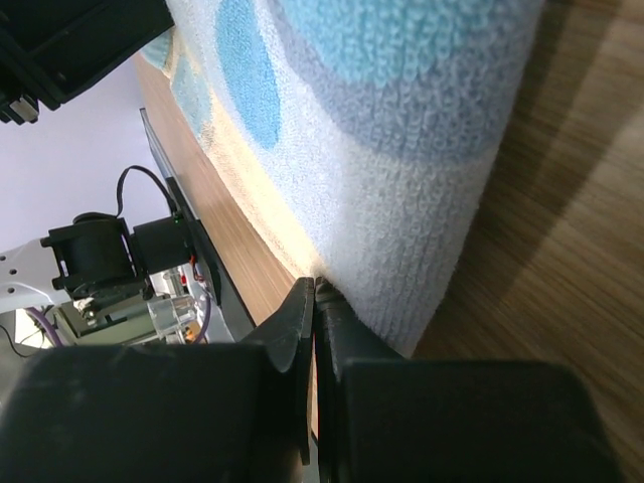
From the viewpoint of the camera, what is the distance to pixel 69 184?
0.69 meters

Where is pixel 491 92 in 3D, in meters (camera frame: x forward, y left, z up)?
(0.061, -0.026, 0.023)

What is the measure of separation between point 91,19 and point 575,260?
22.2 centimetres

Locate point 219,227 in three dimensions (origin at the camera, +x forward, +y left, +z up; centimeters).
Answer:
(34.5, 9.1, 1.2)

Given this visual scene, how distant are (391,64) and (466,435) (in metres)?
0.06

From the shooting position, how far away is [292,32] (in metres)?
0.09

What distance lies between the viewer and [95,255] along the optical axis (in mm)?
418

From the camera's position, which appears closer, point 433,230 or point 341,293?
point 433,230

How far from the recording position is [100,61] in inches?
7.77

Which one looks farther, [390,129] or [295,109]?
[295,109]

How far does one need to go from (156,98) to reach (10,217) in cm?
42.8

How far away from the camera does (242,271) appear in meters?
0.32

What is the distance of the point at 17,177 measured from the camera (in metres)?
0.64

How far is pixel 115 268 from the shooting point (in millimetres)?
424

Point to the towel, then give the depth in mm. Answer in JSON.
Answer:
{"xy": [382, 101], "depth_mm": 72}

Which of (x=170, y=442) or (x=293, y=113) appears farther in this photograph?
(x=293, y=113)

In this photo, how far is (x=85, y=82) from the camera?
0.650 feet

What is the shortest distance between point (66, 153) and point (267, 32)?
699 millimetres
